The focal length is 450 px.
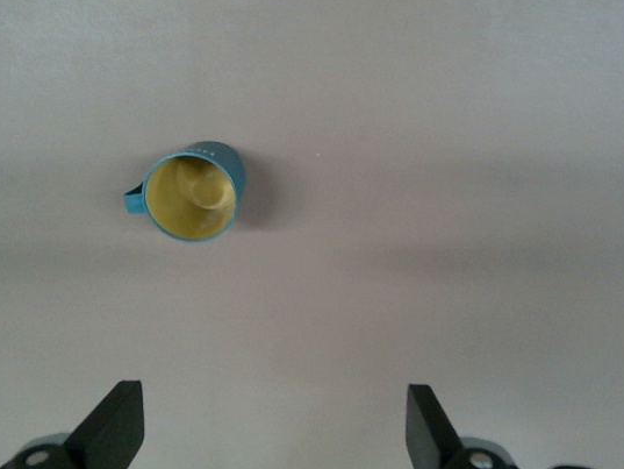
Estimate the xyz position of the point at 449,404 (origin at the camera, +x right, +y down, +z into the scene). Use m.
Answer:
(0.177, 0.219, 0.581)

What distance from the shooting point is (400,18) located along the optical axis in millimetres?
427

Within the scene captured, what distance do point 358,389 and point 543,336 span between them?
235 mm

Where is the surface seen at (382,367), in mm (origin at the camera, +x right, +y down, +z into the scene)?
(88, 165, 562)

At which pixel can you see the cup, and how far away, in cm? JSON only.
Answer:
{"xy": [192, 196], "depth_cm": 48.9}

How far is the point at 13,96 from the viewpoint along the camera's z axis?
0.451 metres

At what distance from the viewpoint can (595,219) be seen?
0.496 meters

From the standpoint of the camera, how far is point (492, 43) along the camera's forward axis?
0.435m

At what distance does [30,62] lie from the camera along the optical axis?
440mm

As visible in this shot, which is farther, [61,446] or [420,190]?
[420,190]

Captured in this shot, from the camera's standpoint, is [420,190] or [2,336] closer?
[420,190]

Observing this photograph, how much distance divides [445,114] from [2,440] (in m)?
0.700

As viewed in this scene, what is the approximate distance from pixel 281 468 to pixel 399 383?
20.8 cm

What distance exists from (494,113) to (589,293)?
0.248m

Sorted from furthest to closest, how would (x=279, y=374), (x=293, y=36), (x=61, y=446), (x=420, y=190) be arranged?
1. (x=279, y=374)
2. (x=420, y=190)
3. (x=293, y=36)
4. (x=61, y=446)

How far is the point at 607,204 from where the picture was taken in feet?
1.606

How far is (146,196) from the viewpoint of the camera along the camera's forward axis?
0.397 metres

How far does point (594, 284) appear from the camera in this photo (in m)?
0.522
